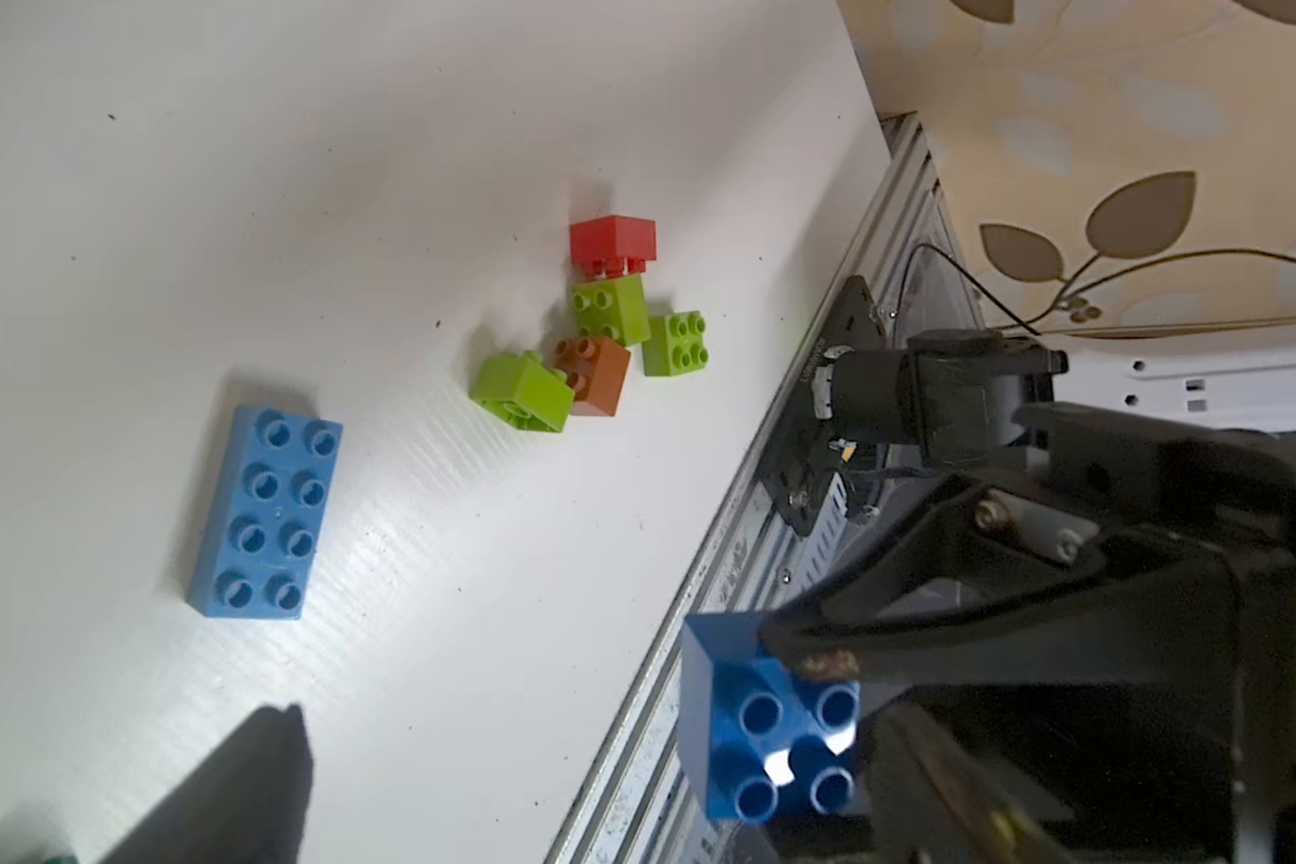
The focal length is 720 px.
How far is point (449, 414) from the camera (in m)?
0.309
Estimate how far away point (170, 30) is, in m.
0.239
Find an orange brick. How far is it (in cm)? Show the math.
Position in the image: (589, 360)
Edges: (587, 414), (590, 336)
Span in pixels = sqrt((590 - 587)**2 + (414 - 336)**2) = 78 px
Real span ~ 3.4 cm
Distance from the camera = focal length * real span / span in pixels = 720 * 3.4 / 78 = 31.4 cm
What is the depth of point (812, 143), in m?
0.538
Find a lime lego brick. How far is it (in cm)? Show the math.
Position in the image: (519, 387)
Edges: (485, 364), (567, 419)
Span in pixels = sqrt((567 - 485)**2 + (419 - 364)**2) = 99 px
Real span ~ 4.2 cm
Distance from the camera = focal length * real span / span in pixels = 720 * 4.2 / 99 = 30.5 cm
